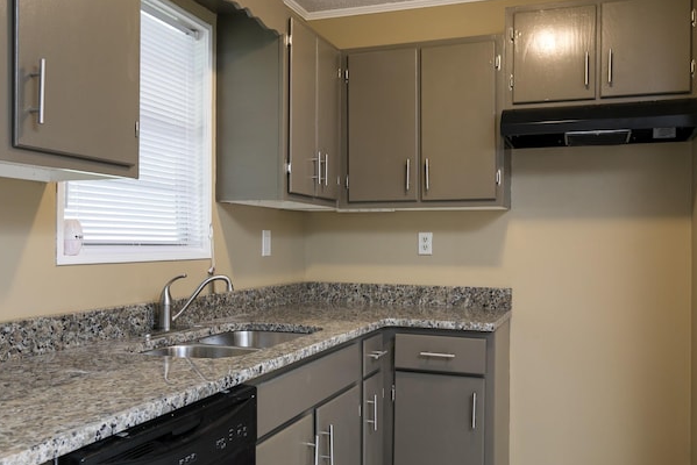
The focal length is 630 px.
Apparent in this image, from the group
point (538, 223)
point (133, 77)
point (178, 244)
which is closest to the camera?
point (133, 77)

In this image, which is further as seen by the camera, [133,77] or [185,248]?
[185,248]

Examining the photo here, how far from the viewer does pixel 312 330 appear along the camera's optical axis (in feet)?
7.89

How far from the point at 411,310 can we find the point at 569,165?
1.01 m

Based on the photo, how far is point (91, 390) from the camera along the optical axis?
1340 mm

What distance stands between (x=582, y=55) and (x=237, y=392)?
2.00m

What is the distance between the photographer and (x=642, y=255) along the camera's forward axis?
2.86 metres

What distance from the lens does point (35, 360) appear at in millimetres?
1666

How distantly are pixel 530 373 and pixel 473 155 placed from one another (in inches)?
43.1

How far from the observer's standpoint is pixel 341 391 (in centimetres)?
229

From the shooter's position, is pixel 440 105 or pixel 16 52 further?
pixel 440 105

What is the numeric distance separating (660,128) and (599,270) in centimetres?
75

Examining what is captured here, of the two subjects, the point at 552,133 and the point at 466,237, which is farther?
the point at 466,237

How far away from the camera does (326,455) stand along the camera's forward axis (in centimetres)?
217

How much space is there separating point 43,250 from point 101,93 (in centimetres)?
55

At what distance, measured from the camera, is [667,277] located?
2.82 m

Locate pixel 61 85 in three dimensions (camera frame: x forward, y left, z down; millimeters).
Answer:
(1449, 665, -341)

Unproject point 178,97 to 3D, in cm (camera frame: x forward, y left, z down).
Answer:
(252, 68, -54)

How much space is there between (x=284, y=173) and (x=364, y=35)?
3.80ft

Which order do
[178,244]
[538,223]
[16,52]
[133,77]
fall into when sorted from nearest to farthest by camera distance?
[16,52] < [133,77] < [178,244] < [538,223]

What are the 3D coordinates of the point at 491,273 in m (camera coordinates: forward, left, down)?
(3.11, -0.71, 0.20)

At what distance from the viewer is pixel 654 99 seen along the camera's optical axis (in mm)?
2540

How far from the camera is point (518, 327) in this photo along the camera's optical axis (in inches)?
121
